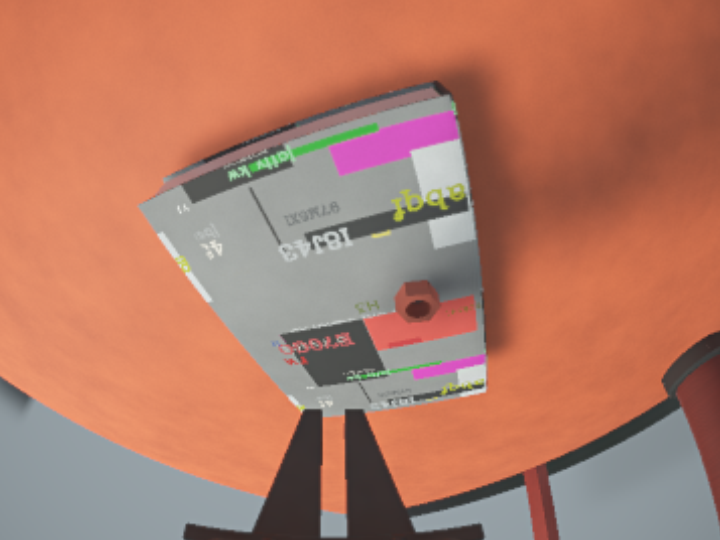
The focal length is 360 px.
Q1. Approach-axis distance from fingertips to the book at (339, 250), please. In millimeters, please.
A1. 32 mm

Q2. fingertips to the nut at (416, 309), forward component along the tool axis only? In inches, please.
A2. 1.3 in

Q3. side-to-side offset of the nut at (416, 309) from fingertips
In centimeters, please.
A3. 3.5 cm right

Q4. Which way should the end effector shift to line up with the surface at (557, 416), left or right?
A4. Right

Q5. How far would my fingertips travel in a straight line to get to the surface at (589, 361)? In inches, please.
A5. 8.4 in

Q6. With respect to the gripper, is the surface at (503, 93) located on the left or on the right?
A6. Right

